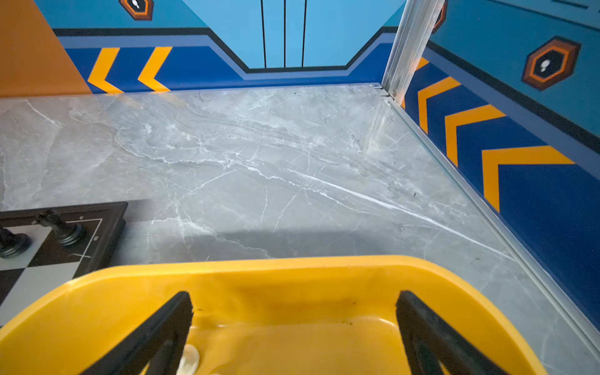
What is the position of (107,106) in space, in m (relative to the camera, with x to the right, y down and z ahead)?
(-0.289, -0.111, 0.329)

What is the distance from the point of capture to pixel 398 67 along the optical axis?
42.0cm

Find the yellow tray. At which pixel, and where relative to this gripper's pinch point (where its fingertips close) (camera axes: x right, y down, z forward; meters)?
[292,269], offset (0.001, -0.005, 0.022)

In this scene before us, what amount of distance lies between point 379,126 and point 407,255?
0.194 metres

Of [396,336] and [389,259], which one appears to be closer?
[389,259]

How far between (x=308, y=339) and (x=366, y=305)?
0.152ft

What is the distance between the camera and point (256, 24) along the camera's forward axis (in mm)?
358

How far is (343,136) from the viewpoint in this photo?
302 mm

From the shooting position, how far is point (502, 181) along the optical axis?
0.274 m

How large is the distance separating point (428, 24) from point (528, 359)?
0.439 meters

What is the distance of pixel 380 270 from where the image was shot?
0.121m

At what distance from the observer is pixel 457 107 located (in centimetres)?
32.8

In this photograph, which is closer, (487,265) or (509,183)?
(487,265)

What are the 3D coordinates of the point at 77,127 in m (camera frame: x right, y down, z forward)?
(-0.301, -0.071, 0.294)

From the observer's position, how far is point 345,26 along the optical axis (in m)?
0.380

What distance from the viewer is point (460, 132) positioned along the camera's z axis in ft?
1.069

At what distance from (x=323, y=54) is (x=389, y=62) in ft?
0.469
